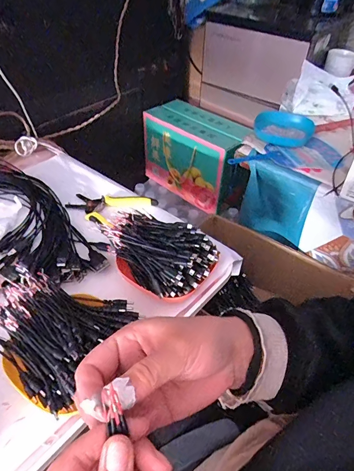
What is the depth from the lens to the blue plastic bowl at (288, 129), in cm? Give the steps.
Edge pixels: (254, 122), (313, 135)
Physical size across the line of sight ≈ 14.7 cm
Apparent size = √((313 − 254)² + (135 − 122)²) = 60 px
Focal length ≈ 340 px
Depth = focal length × physical size / apparent size = 340 × 14.7 / 60 = 83.3 cm
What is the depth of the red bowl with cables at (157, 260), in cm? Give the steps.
Edge pixels: (96, 220), (200, 284)
Physical size across the line of sight ≈ 18.7 cm
Apparent size = √((200 − 96)² + (284 − 220)²) = 122 px
Depth = focal length × physical size / apparent size = 340 × 18.7 / 122 = 52.1 cm
